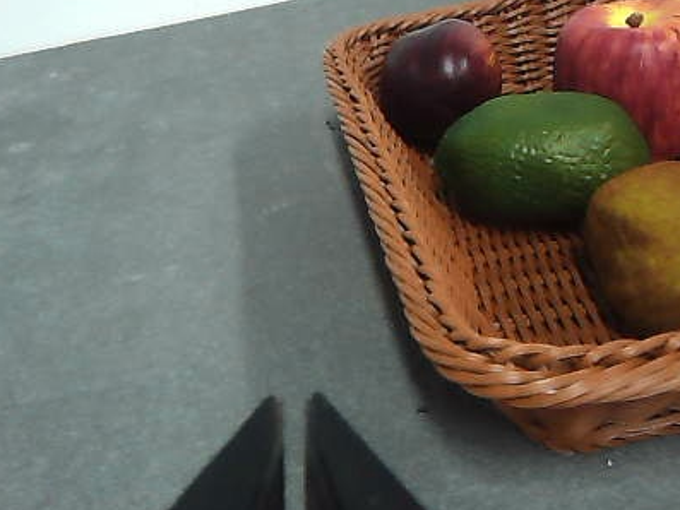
| gripper opening for the green fruit at (540, 154) (centimeters) | 5.6 |
| camera-to-red apple at (643, 60) distance (centimeters) | 32.6 |
| the green fruit at (540, 154) major axis length (centimeters) | 8.7 |
| the green fruit at (540, 154) ↔ the dark plum at (437, 77) distance (centimeters) | 8.9 |
| more remote of the green fruit at (540, 154) and the dark plum at (437, 77) | dark plum |
